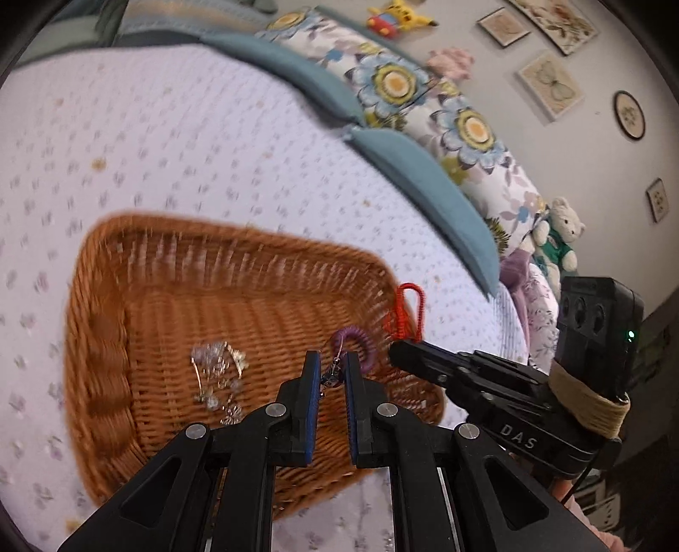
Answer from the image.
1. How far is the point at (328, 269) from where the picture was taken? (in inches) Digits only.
10.2
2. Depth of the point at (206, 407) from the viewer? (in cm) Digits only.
14.6
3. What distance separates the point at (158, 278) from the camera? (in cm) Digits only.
16.4
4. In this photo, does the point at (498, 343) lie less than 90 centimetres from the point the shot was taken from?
Yes
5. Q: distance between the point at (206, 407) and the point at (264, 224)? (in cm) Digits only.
21.4
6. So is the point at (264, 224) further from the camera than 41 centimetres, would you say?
No
